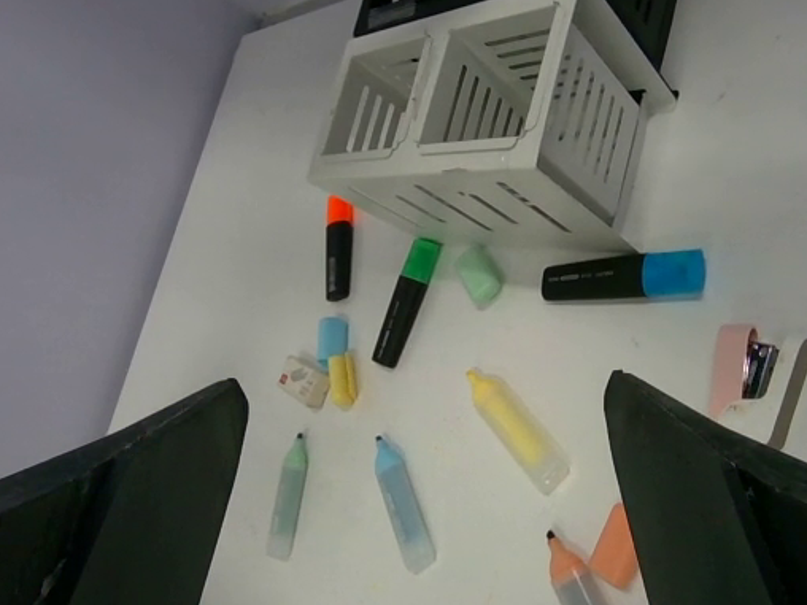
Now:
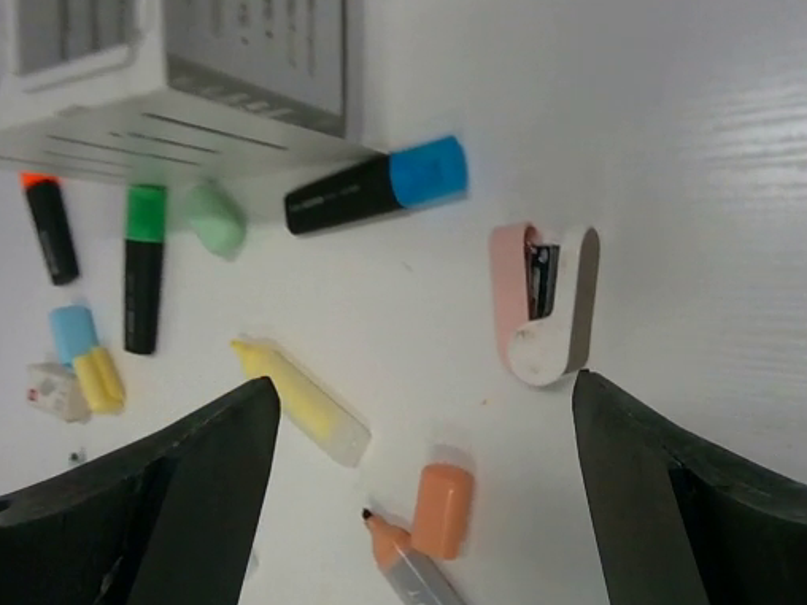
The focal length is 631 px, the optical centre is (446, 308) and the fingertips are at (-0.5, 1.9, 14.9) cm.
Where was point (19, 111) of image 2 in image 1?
[411, 166]
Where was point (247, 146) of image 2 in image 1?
[541, 224]
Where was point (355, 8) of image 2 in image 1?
[638, 143]
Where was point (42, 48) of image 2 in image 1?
[434, 130]
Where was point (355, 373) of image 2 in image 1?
[567, 419]
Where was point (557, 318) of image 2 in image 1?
[768, 401]
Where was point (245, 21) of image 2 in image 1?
[578, 135]
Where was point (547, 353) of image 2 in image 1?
[754, 425]
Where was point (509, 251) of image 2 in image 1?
[734, 343]
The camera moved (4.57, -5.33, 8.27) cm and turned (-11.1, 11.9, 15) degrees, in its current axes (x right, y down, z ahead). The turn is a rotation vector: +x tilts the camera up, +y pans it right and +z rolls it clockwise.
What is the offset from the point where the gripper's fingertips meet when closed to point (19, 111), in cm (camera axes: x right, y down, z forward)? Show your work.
Same point in image 1: (411, 166)
Lens distortion: small
Corrected for the turn = (411, 166) rotated by (11.1, -11.9, -15) degrees = (213, 56)
Shift in x = 213 - 19 = 194 px
Pixels from centre = 213 - 446 = -233 px
Depth = (focal length * move right - pixels from centre * move ahead) / shift = (631 * 4.57 - (-233) * 8.27) / 194 = (2883.67 - (-1926.91)) / 194 = 4810.58 / 194 = 24.8 cm
Right of the camera: about -17.0 cm
Down from the camera: about -7.8 cm
From the fingertips = (right, down, depth) - fingertips = (-17.0, -7.8, 24.8) - (-0.5, 1.9, 14.9) = (-16.5, -9.7, 9.9) cm
Between the fingers? no
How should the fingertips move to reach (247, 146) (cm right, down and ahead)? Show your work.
Same point in image 1: (541, 224)
Lens distortion: small
Corrected for the turn = (541, 224) rotated by (11.1, -11.9, -15) degrees = (369, 91)
Shift in x = 369 - 247 = 122 px
Pixels from centre = 369 - 446 = -77 px
Depth = (focal length * move right - pixels from centre * move ahead) / shift = (631 * 4.57 - (-77) * 8.27) / 122 = (2883.67 - (-636.79)) / 122 = 3520.46 / 122 = 28.9 cm
Right of the camera = (x - centre x) * depth / focal length = (247 - 446) * 28.9 / 631 = -9.1 cm
Down from the camera = (y - centre y) * depth / focal length = (146 - 308) * 28.9 / 631 = -7.4 cm
From the fingertips = (right, down, depth) - fingertips = (-9.1, -7.4, 28.9) - (-0.5, 1.9, 14.9) = (-8.6, -9.3, 14.0) cm
Between the fingers? no
